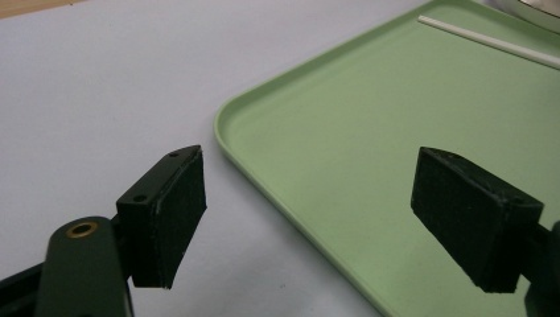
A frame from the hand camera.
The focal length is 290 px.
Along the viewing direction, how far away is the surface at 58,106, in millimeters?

roughly 207 millimeters

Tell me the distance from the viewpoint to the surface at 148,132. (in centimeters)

roughly 20.0 centimeters

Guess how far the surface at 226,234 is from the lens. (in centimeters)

roughly 16.0 centimeters

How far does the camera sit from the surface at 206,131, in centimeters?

roughly 20.5 centimeters

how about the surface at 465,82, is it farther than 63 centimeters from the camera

nope

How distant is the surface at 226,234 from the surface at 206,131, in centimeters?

roughly 7.9 centimeters

